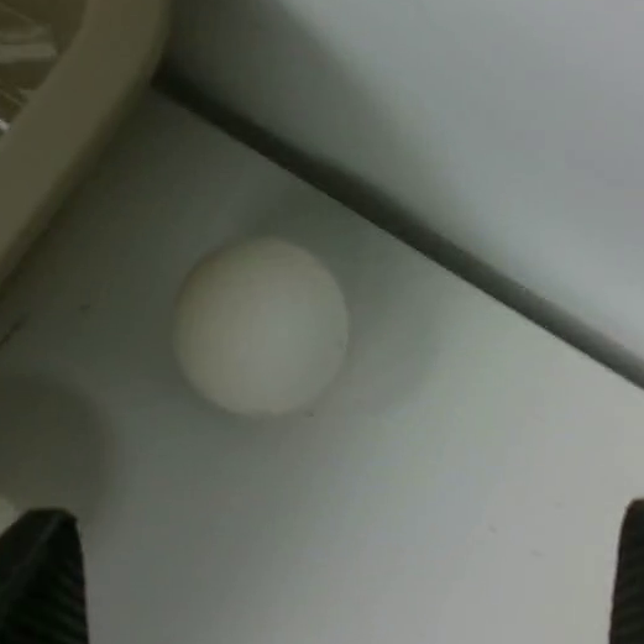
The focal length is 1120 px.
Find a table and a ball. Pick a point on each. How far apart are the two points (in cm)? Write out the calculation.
Table: pixel (519, 444), depth: about 26.8 cm
Ball: pixel (260, 324), depth: about 23.7 cm
Offset in the image plane: about 6.7 cm
Depth offset = 26.8 - 23.7 = 3.1 cm
Total distance = sqrt(offset in the image plane^2 + depth offset^2) = sqrt(6.7^2 + 3.1^2) = 7.4 cm
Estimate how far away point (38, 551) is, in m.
0.10
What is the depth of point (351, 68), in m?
0.23
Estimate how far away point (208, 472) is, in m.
0.27
